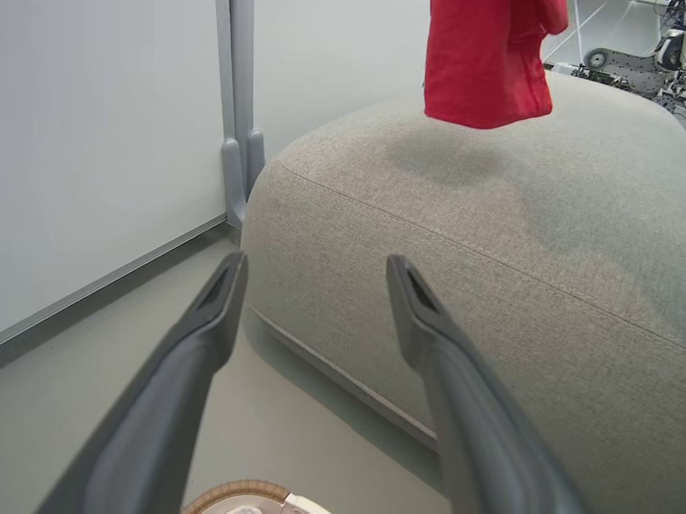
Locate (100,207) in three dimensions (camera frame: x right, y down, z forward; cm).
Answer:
(-35.4, -7.3, 46.6)

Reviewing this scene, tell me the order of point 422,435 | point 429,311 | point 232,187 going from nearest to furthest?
point 429,311, point 422,435, point 232,187

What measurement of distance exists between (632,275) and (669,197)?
0.510ft

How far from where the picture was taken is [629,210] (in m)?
0.34

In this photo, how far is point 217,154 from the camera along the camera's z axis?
619mm

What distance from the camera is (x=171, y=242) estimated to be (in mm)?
612

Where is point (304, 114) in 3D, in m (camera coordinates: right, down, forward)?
(-0.090, -0.336, 0.793)

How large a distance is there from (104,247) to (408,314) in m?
0.57

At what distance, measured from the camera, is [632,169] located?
1.326ft

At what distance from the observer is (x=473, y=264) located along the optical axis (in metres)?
0.30

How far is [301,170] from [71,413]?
1.456 ft

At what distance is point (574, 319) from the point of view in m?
0.28

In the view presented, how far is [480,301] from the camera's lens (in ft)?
0.98

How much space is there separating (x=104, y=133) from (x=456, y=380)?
531 mm

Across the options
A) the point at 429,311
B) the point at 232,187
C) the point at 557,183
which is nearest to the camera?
the point at 429,311

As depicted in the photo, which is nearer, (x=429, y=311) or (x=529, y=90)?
(x=429, y=311)

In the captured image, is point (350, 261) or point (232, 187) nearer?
point (350, 261)

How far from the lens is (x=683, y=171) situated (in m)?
0.42

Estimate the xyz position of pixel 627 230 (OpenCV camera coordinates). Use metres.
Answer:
(0.242, -0.023, 0.312)

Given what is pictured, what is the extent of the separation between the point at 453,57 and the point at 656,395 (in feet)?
0.99

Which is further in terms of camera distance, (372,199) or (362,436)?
(362,436)

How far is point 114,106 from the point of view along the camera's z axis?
1.389 ft

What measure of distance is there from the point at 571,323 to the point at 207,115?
1.884 ft
